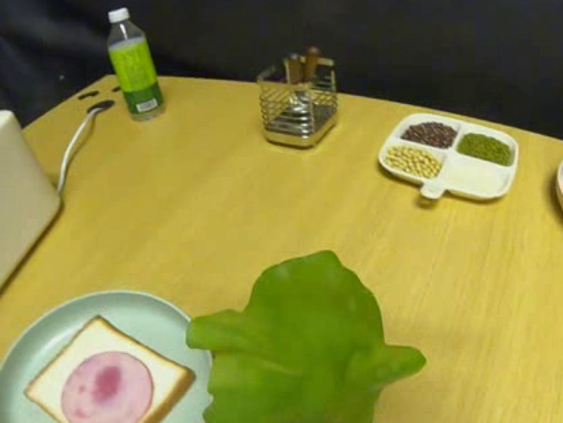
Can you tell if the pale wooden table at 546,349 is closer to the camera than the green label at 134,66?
yes

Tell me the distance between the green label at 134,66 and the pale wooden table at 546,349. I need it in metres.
0.678 meters

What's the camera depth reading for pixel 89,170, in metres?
0.603 meters

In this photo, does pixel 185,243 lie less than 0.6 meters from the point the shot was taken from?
yes

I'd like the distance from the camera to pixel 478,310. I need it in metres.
0.331 meters

